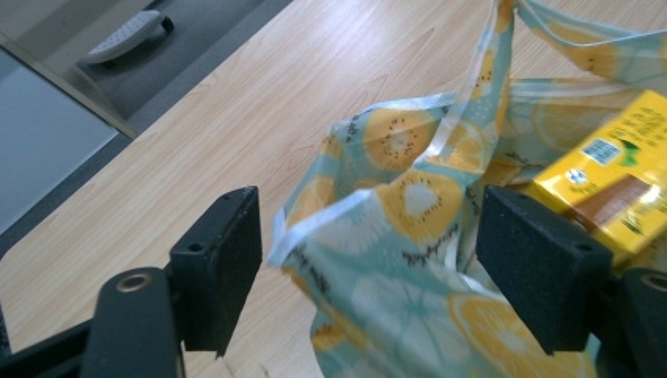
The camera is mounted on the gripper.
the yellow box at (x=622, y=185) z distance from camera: 4.9 inches
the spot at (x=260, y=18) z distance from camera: 58.0 inches
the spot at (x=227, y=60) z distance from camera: 16.1 inches
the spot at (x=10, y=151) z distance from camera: 43.0 inches
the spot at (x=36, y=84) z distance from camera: 41.8 inches
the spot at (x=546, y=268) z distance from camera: 2.8 inches
